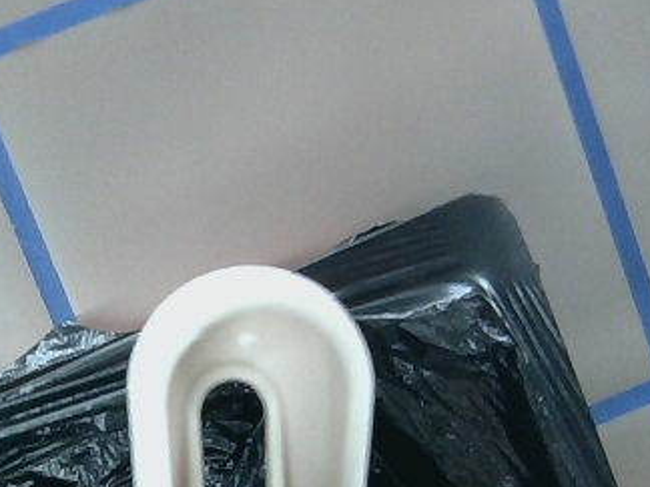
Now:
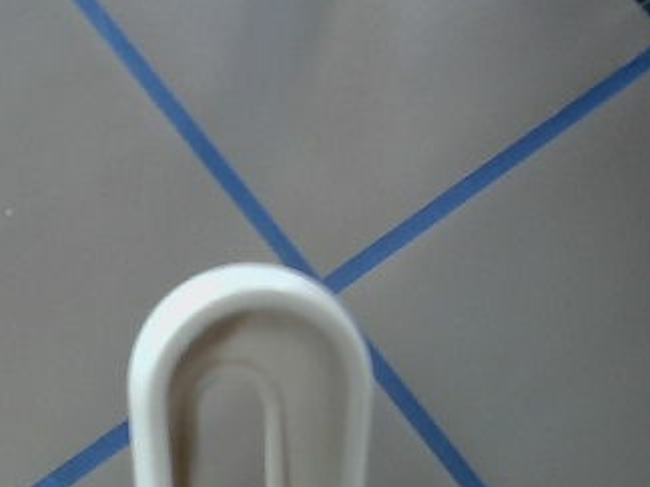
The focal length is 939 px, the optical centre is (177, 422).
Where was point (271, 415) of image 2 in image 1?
moved
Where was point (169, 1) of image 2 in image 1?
out of view
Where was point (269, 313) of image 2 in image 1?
moved
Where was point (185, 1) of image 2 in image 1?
out of view
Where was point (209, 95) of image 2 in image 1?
out of view
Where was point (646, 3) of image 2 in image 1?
out of view
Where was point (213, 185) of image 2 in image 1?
out of view
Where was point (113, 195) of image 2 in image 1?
out of view
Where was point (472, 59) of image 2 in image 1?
out of view
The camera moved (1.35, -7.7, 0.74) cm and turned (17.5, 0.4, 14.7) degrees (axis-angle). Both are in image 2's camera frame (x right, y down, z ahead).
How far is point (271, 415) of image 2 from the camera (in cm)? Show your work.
Match in image 1: it moved, so can't triangulate
Depth ≈ 13.4 cm
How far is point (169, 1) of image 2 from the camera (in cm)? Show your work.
Match in image 1: out of view, so can't triangulate
Depth ≈ 46.2 cm
